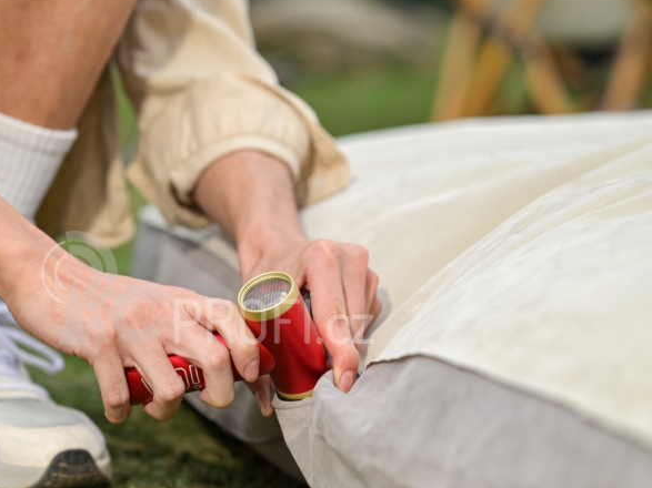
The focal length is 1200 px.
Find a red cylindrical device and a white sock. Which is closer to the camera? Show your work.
Red cylindrical device: pixel (187, 375), depth ~ 82.0 cm
White sock: pixel (0, 170), depth ~ 104.1 cm
Depths: 82.0 < 104.1
Closer: red cylindrical device
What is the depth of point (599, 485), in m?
0.647
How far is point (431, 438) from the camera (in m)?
0.703
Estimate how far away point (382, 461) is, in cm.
72.3
